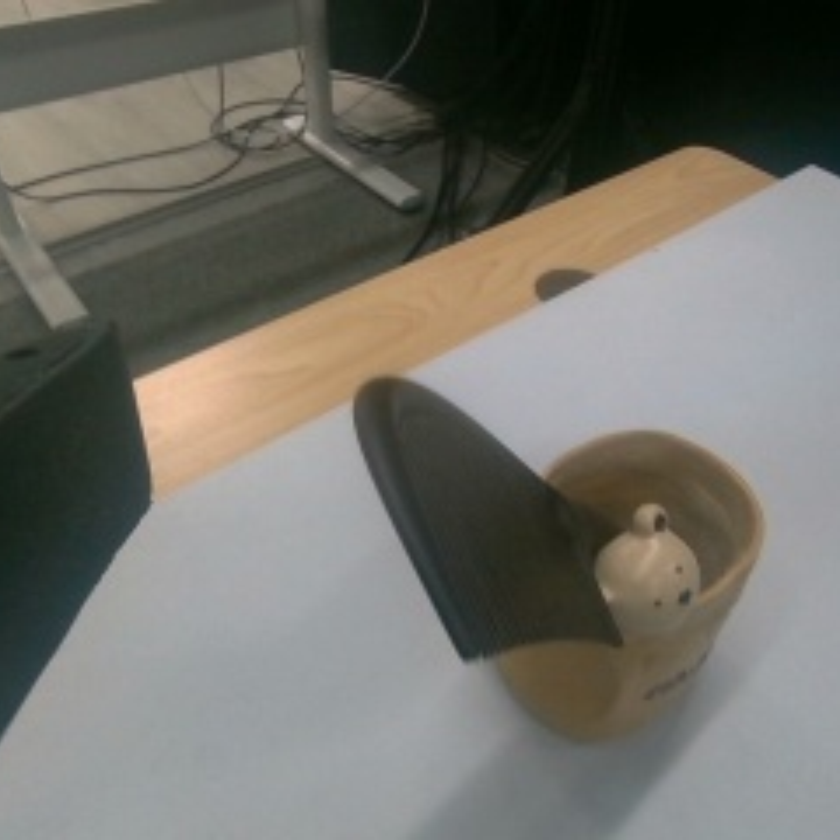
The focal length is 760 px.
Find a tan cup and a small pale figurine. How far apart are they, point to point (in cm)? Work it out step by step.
Tan cup: at (593, 691), depth ≈ 23.6 cm
Small pale figurine: at (645, 561), depth ≈ 19.6 cm
Difference across the image ≈ 4.8 cm
Depth difference = 23.6 - 19.6 = 4.0 cm
Total distance = √(difference across the image² + depth difference²) = √(4.8² + 4.0²) = 6.2 cm
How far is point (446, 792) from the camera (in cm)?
24.8
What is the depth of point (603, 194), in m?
0.58
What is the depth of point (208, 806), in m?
0.24
